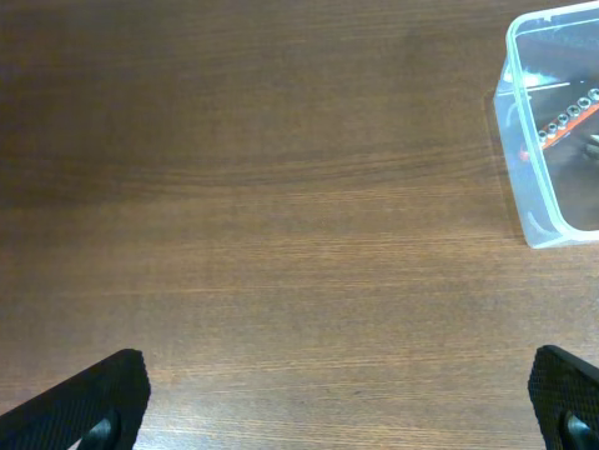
Measured against the claw, the container @ (572,43) lies right.
Measured along the approach axis, the fingertips are short of the container @ (572,43) by thirty-one centimetres.
